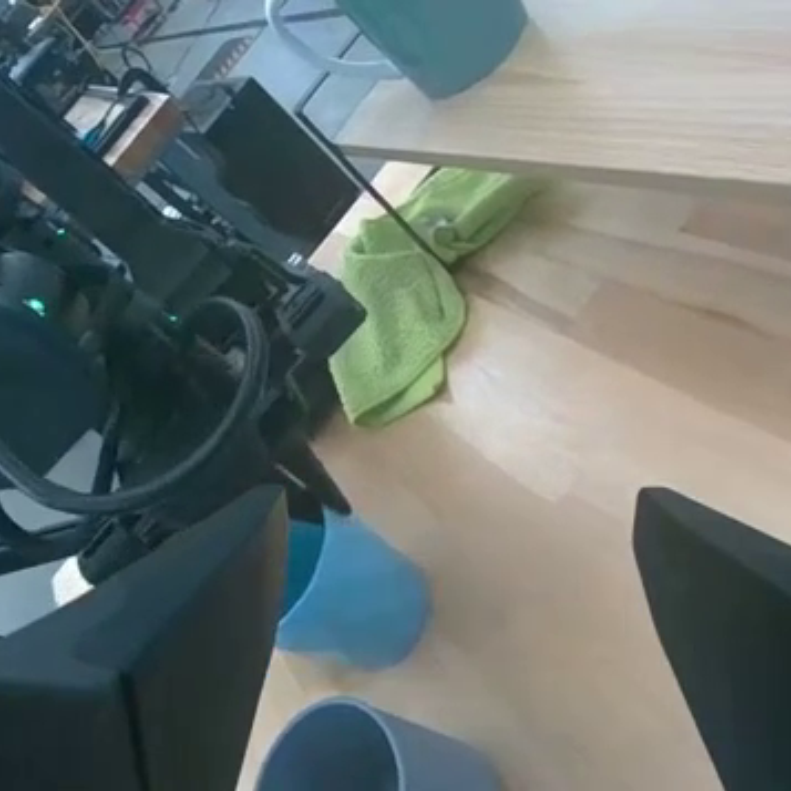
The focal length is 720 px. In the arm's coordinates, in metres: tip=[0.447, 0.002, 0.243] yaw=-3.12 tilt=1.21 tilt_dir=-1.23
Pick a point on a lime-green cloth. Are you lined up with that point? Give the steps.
Lime-green cloth: at (413, 300)
Where the gripper would land if lowered vertically: right of the picture
Error right in the picture ≈ -0.173 m
Error up in the picture ≈ 0.359 m
Picture right, in the arm's axes = (cos(yaw), sin(yaw)) = (cos(-3.12), sin(-3.12)) = (-1.000, -0.022)
Picture up, in the arm's axes = (-sin(yaw), cos(yaw)) = (0.022, -1.000)
Move = error right · picture right + error up · picture up = -0.173 · (-1.000, -0.022) + 0.359 · (0.022, -1.000) = (0.181, -0.355) m
Target = tip + move = (0.447, 0.002) + (0.181, -0.355) = (0.628, -0.353) m
Length of the move = √(0.181² + (-0.355)²) = 0.398 m
Lined up (within 0.02 m)? 0.398 ≥ 0.02, so no
